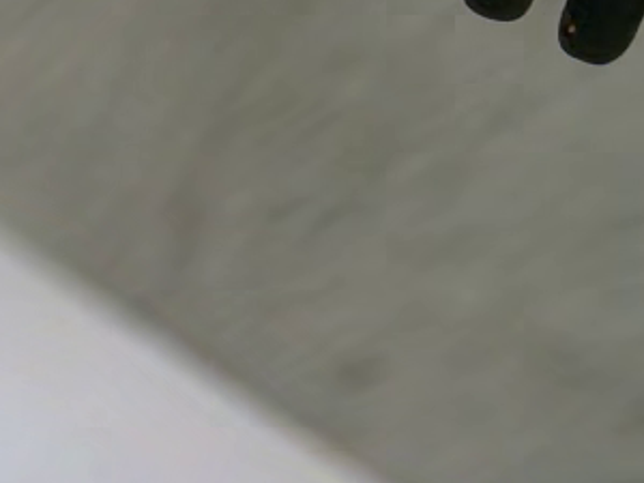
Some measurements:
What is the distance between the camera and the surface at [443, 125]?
around 61.6 cm
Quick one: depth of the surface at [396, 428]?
around 65.1 cm
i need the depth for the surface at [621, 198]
around 59.0 cm
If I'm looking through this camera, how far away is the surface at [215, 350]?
around 68.6 cm
